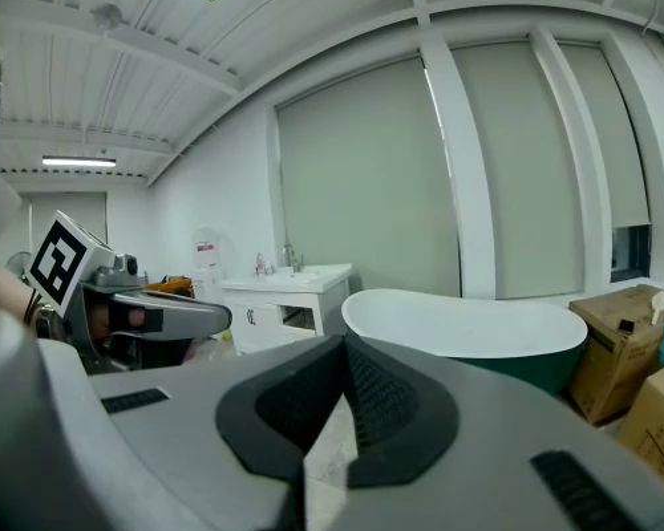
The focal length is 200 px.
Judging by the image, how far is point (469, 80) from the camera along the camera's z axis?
36.47 inches

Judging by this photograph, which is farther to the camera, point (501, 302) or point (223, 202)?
point (223, 202)

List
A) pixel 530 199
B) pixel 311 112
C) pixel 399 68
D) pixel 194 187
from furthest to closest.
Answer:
pixel 194 187
pixel 311 112
pixel 399 68
pixel 530 199

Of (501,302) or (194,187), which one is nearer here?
(501,302)

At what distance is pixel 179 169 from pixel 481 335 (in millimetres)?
4357

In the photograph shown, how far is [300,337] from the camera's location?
1.293 m

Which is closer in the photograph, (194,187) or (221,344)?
(221,344)

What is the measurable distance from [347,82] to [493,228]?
1.775m

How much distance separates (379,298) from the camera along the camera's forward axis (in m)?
1.330

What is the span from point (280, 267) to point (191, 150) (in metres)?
2.475

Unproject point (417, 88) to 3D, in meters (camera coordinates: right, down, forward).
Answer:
(0.667, -1.401, 1.135)

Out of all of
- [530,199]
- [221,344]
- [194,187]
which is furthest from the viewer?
[194,187]

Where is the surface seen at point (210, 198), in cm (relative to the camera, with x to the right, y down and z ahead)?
(-159.6, -82.5, 232.2)

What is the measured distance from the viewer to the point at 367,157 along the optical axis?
1463mm

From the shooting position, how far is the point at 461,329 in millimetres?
1113

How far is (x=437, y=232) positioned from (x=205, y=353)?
2.508 m

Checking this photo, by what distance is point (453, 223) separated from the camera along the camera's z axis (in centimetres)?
126.9

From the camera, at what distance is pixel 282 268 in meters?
1.888

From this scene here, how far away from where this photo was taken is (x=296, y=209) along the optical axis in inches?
73.96

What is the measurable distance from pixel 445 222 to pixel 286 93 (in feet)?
6.467

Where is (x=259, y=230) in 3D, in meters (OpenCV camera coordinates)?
(-0.734, -0.343, 1.958)

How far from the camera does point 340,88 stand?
1.425 metres

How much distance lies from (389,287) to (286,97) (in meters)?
2.161
